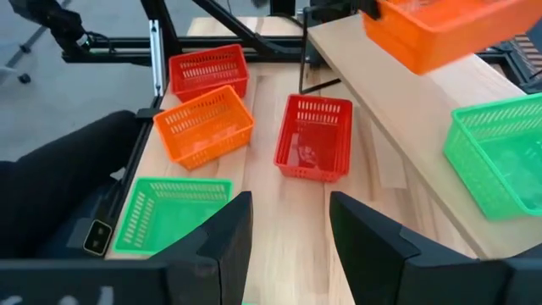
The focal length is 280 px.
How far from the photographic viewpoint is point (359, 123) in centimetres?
52.4

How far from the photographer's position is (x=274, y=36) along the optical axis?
65.9 centimetres

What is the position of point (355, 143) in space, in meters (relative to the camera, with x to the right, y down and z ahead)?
(0.154, -0.020, 0.500)

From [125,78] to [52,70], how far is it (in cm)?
57.1

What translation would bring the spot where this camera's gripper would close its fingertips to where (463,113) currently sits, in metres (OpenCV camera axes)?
(0.179, -0.059, 0.158)

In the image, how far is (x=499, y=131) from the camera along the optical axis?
0.302 metres

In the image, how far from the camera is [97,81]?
5.928 ft

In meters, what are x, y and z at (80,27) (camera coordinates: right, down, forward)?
(-0.431, -0.288, 0.616)

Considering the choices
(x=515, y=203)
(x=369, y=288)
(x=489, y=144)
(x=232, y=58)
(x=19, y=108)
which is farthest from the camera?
(x=19, y=108)

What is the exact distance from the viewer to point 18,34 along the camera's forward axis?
2.105 meters

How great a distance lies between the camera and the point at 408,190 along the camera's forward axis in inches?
17.55

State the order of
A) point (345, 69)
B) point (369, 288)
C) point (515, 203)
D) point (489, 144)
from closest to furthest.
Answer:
point (369, 288), point (515, 203), point (489, 144), point (345, 69)

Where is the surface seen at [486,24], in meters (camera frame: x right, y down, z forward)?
(0.199, -0.120, 0.250)

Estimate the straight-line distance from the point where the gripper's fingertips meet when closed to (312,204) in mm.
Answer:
342

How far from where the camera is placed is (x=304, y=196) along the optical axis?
44.8 centimetres

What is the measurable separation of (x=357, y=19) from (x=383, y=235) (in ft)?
1.566

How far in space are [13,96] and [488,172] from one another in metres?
2.442

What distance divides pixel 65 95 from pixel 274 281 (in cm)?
198.7

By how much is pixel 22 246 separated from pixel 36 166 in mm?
122

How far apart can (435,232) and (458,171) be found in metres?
0.164

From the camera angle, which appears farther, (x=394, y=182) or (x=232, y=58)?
(x=232, y=58)

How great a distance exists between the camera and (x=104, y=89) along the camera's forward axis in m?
1.763

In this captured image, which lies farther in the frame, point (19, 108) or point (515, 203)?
point (19, 108)

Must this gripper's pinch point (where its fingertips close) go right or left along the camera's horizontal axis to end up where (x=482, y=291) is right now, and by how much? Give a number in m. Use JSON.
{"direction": "right", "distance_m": 0.021}

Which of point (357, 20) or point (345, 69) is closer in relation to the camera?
point (345, 69)

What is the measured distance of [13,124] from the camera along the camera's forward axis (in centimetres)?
163.1

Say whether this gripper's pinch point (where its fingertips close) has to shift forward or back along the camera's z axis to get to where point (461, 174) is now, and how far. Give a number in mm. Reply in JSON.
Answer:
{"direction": "forward", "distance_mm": 174}
